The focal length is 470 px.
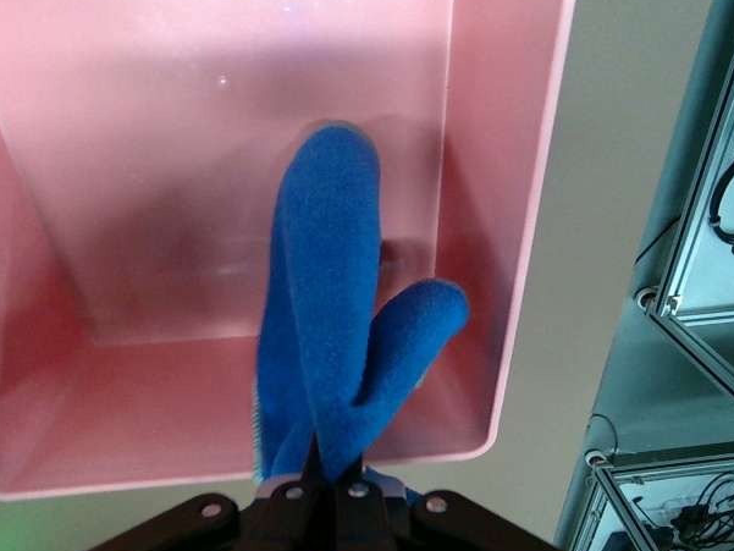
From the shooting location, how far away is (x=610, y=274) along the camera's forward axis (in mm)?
309

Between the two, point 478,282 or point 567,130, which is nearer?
point 478,282

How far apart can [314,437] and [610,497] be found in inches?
64.71

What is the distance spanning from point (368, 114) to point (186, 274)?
13.8 centimetres

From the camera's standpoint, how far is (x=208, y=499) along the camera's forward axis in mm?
110

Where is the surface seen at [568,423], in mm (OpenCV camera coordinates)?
(164, 120, 379)

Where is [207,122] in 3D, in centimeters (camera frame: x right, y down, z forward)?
(-7.9, -7.6, 23.4)

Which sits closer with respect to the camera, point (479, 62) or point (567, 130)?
point (479, 62)

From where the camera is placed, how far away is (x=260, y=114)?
235 millimetres

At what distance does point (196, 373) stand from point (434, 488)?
243 mm

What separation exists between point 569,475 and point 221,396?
0.325 m

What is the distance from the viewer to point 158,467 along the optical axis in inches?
8.83

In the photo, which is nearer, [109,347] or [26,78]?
[26,78]

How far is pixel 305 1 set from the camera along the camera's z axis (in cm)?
21.2

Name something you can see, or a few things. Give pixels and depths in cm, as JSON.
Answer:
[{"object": "pink bin", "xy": [515, 263], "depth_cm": 18.4}, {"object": "blue cloth", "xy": [332, 301], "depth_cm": 15.3}]

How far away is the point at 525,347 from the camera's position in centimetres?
33.5

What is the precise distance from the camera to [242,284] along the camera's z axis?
0.283 m

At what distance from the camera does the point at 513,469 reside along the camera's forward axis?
0.403 m
